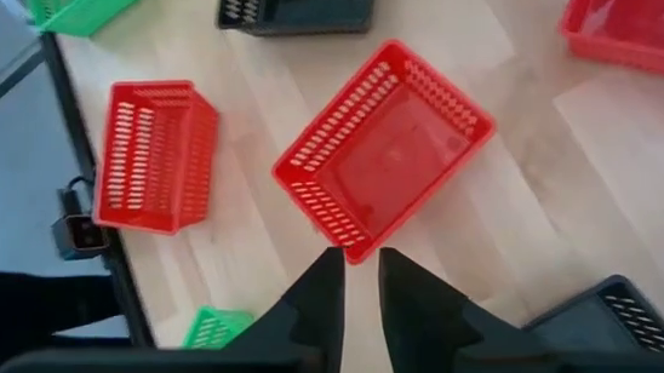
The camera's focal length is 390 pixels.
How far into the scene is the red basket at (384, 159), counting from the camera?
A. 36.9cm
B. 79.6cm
A.
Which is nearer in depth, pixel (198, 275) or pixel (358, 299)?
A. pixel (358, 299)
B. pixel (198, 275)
A.
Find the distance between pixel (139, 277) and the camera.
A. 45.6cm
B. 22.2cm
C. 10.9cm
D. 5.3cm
A.
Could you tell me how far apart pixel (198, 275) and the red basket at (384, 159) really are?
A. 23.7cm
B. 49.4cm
A.
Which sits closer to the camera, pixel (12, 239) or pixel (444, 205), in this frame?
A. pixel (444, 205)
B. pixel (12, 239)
A.
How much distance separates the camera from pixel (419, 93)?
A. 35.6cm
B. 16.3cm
A.
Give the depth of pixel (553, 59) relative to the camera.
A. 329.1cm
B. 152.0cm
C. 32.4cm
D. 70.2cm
C.
